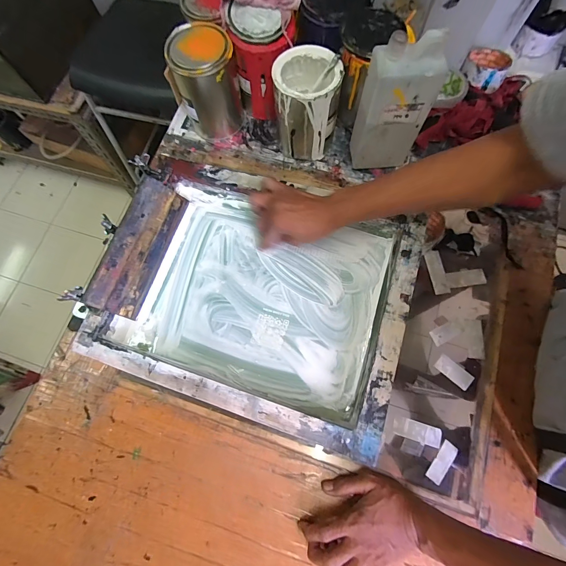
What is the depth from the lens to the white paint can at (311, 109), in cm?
55.8
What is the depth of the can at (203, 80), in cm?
58.0
